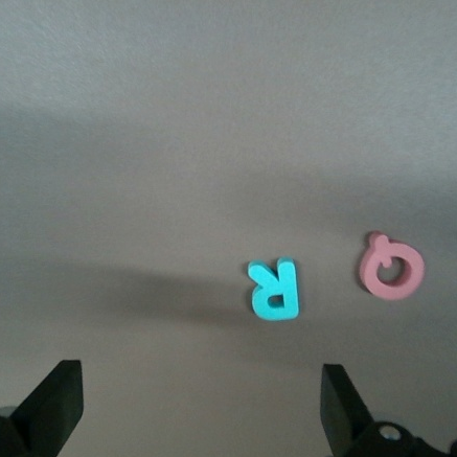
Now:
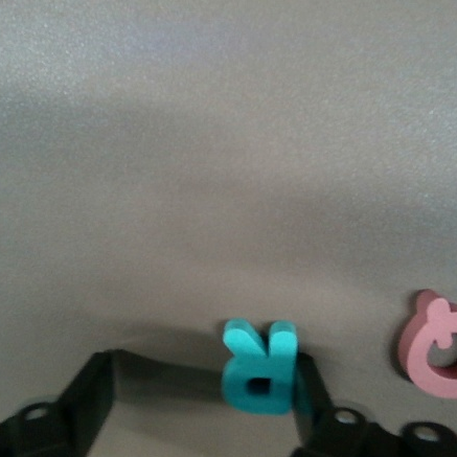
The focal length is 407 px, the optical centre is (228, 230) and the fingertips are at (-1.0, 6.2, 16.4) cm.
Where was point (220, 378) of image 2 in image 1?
[251, 300]
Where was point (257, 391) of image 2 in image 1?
[276, 304]
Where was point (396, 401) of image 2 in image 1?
[360, 305]
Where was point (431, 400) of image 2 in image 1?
[382, 303]
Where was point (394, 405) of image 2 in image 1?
[359, 308]
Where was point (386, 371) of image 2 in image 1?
[352, 286]
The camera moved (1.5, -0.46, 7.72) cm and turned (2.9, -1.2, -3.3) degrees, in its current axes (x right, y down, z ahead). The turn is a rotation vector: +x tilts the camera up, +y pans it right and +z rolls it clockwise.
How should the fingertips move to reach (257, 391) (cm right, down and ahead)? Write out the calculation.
In image 1: (276, 304)
Lens distortion: small
With the camera's turn undone = (276, 304) rotated by (-2.9, 1.2, 3.3) degrees = (280, 329)
Shift in y = 329 - 391 = -62 px
Pixels from centre = 329 - 230 = 99 px
Depth = (focal length · move down - pixels from centre · move ahead) / shift = (407 · (-0.46) - 99 · 7.72) / (-62) = (-187.22 - 764.28) / (-62) = -951.5 / (-62) = 15.3 cm
Right of the camera = (x - centre x) · depth / focal length = (257 - 228) · 15.3 / 407 = 1.1 cm
Down from the camera = (y - centre y) · depth / focal length = (391 - 230) · 15.3 / 407 = 6.1 cm
Offset = (right, down, depth) - fingertips = (1.1, 6.1, 15.3) - (-1.0, 6.2, 16.4) = (2.1, -0.1, -1.1) cm
Would the fingertips close on that exact spot? maybe
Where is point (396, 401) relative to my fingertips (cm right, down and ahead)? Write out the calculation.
In image 1: (360, 305)
Lens distortion: small
With the camera's turn undone = (360, 305) rotated by (-2.9, 1.2, 3.3) degrees = (366, 335)
Shift in y = 335 - 401 = -66 px
Pixels from centre = 335 - 230 = 105 px
Depth = (focal length · move down - pixels from centre · move ahead) / shift = (407 · (-0.46) - 105 · 7.72) / (-66) = (-187.22 - 810.6) / (-66) = -997.82 / (-66) = 15.1 cm
Right of the camera = (x - centre x) · depth / focal length = (396 - 228) · 15.1 / 407 = 6.2 cm
Down from the camera = (y - centre y) · depth / focal length = (401 - 230) · 15.1 / 407 = 6.3 cm
Offset = (right, down, depth) - fingertips = (6.2, 6.3, 15.1) - (-1.0, 6.2, 16.4) = (7.2, 0.1, -1.3) cm
Would the fingertips close on that exact spot? no
